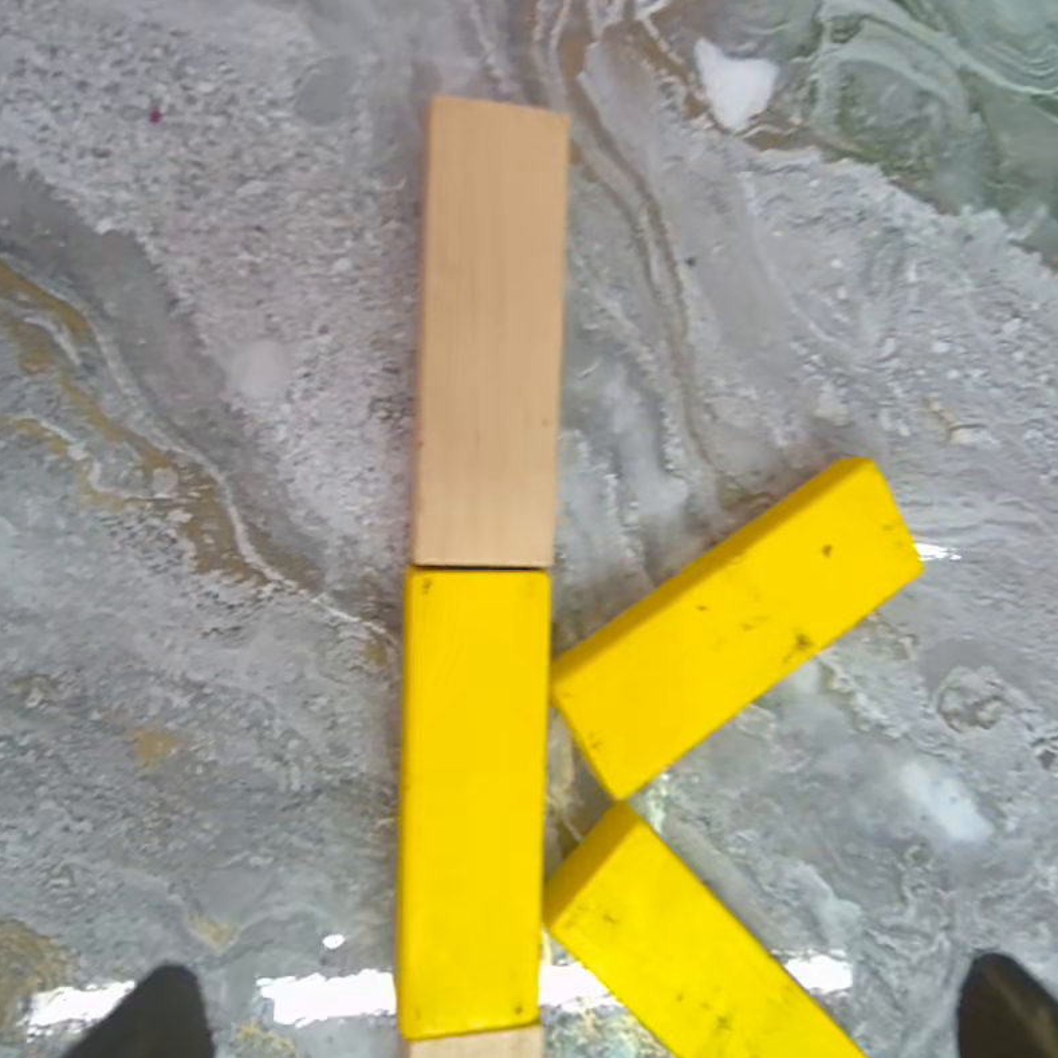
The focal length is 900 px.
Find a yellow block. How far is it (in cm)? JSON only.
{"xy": [636, 915], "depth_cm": 19.9}
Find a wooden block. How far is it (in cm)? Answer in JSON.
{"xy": [492, 149], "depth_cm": 18.5}
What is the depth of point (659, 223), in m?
0.211
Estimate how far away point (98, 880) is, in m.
0.182
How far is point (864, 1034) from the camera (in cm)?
23.2
